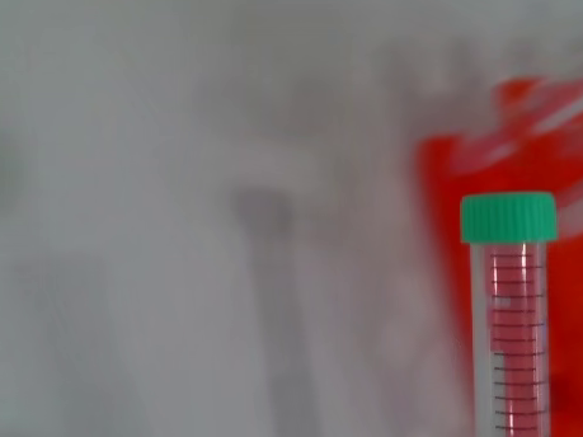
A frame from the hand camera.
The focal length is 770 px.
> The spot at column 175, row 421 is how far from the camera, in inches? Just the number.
9.3
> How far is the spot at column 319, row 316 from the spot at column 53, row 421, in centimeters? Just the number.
9.3
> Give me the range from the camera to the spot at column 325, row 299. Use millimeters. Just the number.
275
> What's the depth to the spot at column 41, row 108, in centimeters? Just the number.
24.6
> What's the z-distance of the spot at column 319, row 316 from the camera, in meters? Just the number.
0.271
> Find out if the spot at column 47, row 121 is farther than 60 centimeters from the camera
no
